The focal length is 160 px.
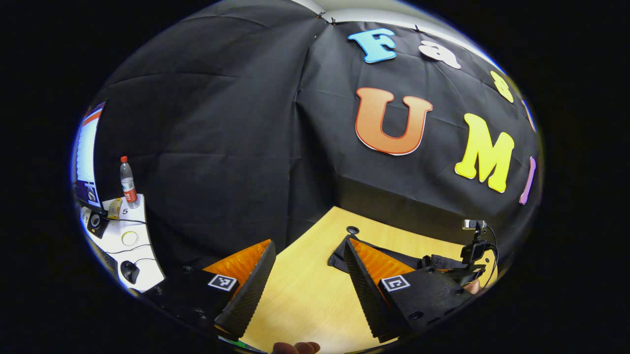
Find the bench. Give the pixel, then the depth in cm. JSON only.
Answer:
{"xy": [305, 295], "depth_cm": 27.6}

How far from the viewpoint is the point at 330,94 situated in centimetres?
61.5

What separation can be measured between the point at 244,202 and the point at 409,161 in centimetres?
76.1

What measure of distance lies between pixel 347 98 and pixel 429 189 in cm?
56.9

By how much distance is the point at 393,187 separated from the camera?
600 millimetres

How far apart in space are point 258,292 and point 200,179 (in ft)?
2.101

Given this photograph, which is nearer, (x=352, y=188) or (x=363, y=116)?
(x=363, y=116)

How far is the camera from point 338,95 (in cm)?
60.7

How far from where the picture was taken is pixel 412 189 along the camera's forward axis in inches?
22.09

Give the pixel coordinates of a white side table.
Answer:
(133, 241)

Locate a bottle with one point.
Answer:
(128, 183)

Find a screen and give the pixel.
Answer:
(86, 167)

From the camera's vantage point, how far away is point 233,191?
2.113ft

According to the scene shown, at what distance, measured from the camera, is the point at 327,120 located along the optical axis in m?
0.654

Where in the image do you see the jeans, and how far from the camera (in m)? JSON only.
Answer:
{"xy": [339, 255], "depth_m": 0.424}

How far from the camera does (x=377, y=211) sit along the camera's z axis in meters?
0.680

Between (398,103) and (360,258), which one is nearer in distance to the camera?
(360,258)

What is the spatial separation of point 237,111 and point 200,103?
16.8 centimetres

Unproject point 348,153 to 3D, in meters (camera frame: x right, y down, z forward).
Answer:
(0.150, -0.133, 0.659)

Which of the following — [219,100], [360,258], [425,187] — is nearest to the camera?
[360,258]

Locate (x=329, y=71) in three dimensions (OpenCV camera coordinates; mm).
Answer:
(74, -592, 579)

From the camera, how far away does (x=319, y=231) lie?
1.829 ft
